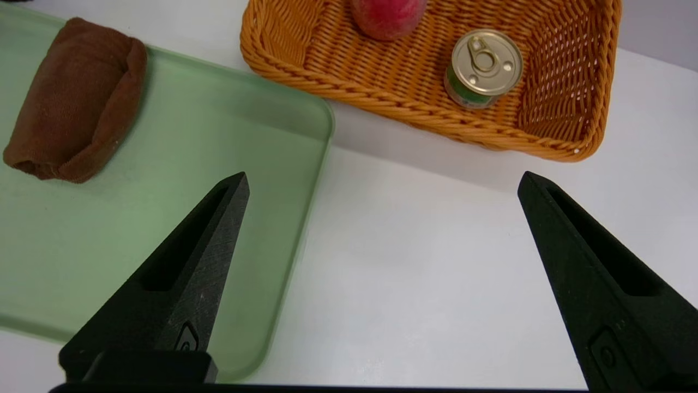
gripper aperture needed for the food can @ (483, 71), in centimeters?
6 centimeters
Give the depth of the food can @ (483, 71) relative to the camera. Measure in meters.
0.32 meters
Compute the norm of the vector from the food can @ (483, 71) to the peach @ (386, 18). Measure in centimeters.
10 centimeters
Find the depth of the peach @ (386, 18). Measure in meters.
0.31 meters
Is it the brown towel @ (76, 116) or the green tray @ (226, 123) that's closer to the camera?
the brown towel
